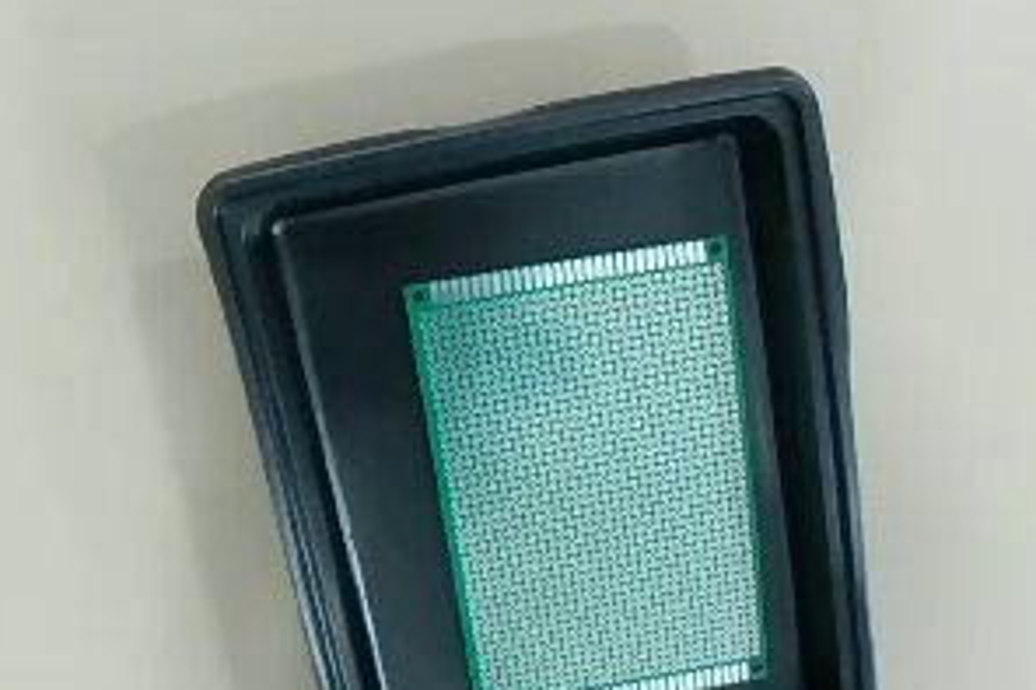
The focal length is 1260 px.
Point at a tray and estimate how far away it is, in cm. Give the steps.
Location: (278, 397)
Edges: (284, 546), (851, 436)
Span in the image = sqrt((851 - 284)^2 + (546 - 436)^2) = 578 px
Physical span ≈ 13.4 cm
Distance = focal length * physical span / span in the image = 1260 * 13.4 / 578 = 29.2 cm
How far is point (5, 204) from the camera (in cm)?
29.0
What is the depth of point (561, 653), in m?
0.326
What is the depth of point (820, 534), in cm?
29.9
